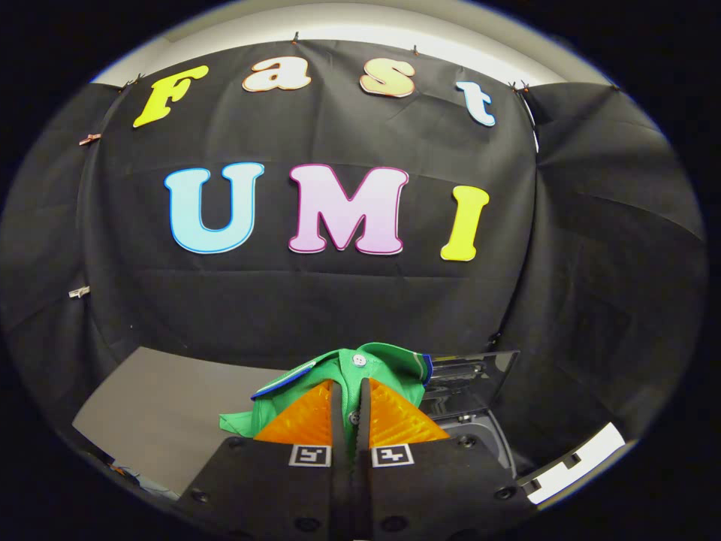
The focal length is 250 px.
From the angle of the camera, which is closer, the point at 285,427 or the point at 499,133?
the point at 285,427

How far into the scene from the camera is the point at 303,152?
65.4 centimetres

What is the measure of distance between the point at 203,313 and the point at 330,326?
0.464m

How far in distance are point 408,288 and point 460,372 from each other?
468 millimetres

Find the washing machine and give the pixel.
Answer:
(484,439)

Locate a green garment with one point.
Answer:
[350,368]

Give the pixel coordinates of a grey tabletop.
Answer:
[161,409]

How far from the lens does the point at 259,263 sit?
2.386ft

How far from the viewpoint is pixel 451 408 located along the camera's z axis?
1.414 ft

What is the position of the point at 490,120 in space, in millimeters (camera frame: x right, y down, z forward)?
(524, -700, 706)

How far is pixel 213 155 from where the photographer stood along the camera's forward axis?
58.3 centimetres

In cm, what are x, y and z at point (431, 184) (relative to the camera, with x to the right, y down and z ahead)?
(23.7, -33.0, 75.4)

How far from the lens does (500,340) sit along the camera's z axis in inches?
38.26

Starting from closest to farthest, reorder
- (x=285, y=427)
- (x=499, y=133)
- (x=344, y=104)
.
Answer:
(x=285, y=427)
(x=344, y=104)
(x=499, y=133)

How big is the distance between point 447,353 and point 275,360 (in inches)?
27.79

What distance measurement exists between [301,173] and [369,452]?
2.484 ft

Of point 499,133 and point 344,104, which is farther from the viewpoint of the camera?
point 499,133

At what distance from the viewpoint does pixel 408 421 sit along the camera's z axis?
0.086 meters

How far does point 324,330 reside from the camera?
2.732 ft

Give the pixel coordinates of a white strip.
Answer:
(578, 461)

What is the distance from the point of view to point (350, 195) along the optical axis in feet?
2.371
